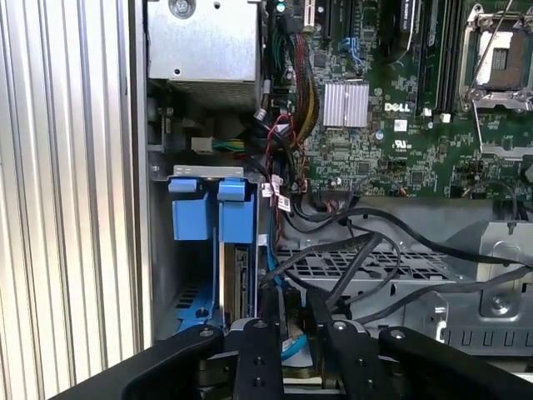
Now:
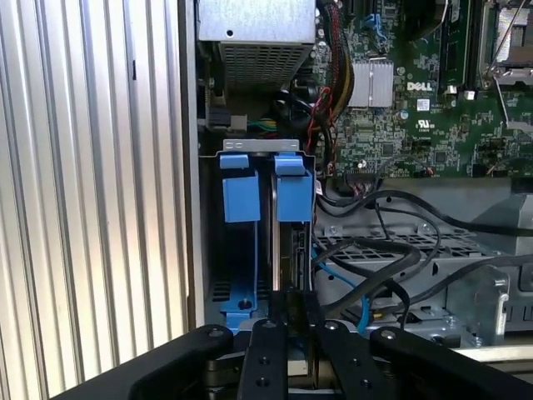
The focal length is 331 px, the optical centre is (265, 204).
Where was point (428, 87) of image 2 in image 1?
[406, 108]
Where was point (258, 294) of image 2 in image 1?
[215, 304]
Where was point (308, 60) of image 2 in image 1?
[285, 81]
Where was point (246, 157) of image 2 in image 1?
[194, 181]
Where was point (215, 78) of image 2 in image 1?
[174, 107]
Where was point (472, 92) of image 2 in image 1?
[448, 115]
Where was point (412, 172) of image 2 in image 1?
[388, 190]
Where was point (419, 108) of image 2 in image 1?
[396, 129]
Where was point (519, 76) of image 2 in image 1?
[499, 99]
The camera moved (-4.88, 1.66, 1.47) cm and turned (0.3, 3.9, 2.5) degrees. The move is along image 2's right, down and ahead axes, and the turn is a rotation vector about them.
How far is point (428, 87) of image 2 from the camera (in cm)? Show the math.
In image 1: (406, 108)
Lens distortion: small
Corrected for the turn = (406, 108) rotated by (-0.3, -3.9, -2.5) degrees = (376, 107)
Disparity in x = 376 - 428 = -52 px
Pixels from centre = 376 - 265 = 111 px
Depth = (focal length · move right - pixels from centre · move ahead) / disparity = (331 · (-4.88) - 111 · 1.47) / (-52) = (-1615.28 - 163.17) / (-52) = -1778.45 / (-52) = 34.2 cm
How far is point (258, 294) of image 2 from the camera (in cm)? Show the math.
In image 1: (215, 304)
Lens distortion: small
Corrected for the turn = (215, 304) rotated by (-0.3, -3.9, -2.5) degrees = (196, 310)
Disparity in x = 196 - 258 = -62 px
Pixels from centre = 196 - 265 = -69 px
Depth = (focal length · move right - pixels from centre · move ahead) / disparity = (331 · (-4.88) - (-69) · 1.47) / (-62) = (-1615.28 - (-101.43)) / (-62) = -1513.85 / (-62) = 24.4 cm
